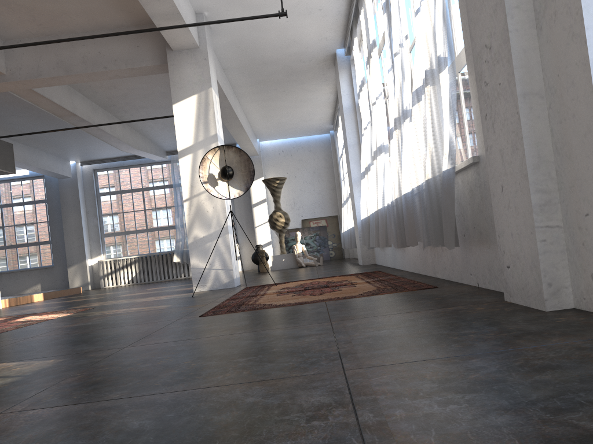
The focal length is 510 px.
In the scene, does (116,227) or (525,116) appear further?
(116,227)

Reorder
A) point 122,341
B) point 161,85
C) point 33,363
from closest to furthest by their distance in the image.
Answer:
point 33,363
point 122,341
point 161,85

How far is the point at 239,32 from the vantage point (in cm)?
815

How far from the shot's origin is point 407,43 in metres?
4.73

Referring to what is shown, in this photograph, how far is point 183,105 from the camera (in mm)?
7320

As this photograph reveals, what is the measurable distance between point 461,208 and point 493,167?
1.07 meters

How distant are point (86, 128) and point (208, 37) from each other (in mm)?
4495

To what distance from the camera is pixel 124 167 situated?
16.2m

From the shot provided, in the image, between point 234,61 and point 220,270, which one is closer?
point 220,270

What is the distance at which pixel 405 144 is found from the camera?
4.74 metres

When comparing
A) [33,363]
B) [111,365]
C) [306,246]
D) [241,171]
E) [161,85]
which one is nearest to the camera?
[111,365]

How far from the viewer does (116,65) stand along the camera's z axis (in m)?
7.49

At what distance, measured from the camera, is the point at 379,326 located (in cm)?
239

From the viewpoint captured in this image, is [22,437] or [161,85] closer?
[22,437]

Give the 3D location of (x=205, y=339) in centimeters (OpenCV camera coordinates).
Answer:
(-59, 55, 266)

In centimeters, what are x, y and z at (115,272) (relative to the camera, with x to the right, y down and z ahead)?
(-624, 120, 1578)

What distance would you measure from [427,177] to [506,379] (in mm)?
2490

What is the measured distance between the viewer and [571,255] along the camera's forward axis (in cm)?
223

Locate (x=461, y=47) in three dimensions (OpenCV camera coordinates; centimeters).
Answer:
(102, -133, 366)

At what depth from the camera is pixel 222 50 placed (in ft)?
28.7

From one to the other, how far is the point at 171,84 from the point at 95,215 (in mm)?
10199

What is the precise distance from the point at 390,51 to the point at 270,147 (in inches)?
437

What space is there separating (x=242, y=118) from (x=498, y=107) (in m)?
10.2
